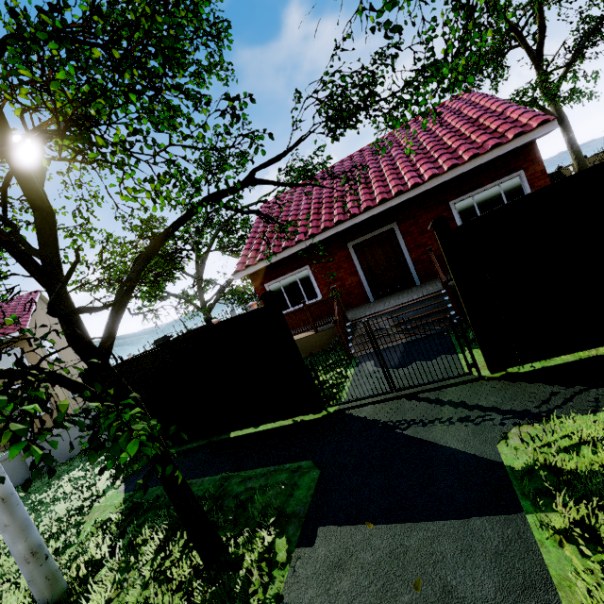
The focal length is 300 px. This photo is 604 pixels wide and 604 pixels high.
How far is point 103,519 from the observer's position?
19.0 feet

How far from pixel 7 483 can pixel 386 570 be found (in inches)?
189

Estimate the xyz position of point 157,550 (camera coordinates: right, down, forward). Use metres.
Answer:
(-2.01, 3.46, 4.20)

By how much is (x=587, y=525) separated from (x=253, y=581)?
3074mm

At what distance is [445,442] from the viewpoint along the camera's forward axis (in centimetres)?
388

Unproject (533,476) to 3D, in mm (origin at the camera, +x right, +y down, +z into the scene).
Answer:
(2287, 1718, 2980)

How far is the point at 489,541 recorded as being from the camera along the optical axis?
102 inches

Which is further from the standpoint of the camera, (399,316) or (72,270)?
(399,316)

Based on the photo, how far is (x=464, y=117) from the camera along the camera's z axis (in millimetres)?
10586

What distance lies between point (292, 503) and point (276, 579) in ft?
3.25

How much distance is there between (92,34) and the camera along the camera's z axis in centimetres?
298

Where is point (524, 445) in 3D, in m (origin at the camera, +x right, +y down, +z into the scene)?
(2.44, 1.58, 3.31)

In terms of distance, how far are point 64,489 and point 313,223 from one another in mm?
10755

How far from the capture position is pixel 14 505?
3.95 m

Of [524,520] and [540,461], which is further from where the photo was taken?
[540,461]

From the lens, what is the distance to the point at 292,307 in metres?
11.9

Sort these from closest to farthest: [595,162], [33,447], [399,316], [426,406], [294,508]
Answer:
1. [33,447]
2. [294,508]
3. [426,406]
4. [399,316]
5. [595,162]

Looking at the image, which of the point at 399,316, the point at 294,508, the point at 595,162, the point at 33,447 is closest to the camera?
the point at 33,447

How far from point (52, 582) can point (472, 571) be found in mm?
5165

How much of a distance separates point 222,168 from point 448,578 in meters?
28.3

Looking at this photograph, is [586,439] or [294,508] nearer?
[586,439]

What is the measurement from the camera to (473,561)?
2.51 m

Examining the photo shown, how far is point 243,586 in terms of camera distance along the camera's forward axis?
125 inches
